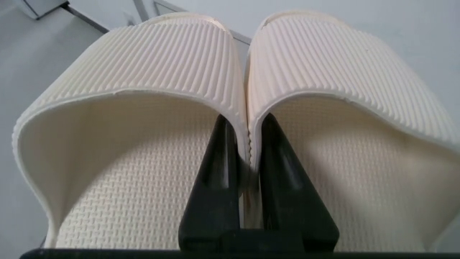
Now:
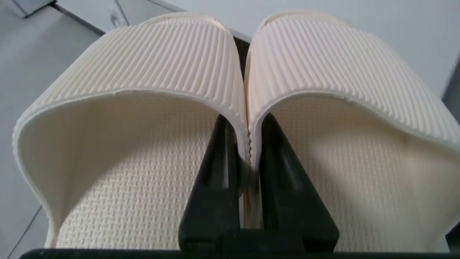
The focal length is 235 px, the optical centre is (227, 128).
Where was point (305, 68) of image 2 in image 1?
moved
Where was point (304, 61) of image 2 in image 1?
moved
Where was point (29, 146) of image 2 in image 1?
on the gripper
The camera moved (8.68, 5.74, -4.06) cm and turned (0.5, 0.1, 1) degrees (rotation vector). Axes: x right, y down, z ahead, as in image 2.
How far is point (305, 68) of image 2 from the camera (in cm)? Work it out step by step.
Match in image 1: it moved, so can't triangulate
Depth ≈ 10.5 cm
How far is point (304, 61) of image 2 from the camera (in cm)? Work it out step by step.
Match in image 1: it moved, so can't triangulate
Depth ≈ 11.0 cm
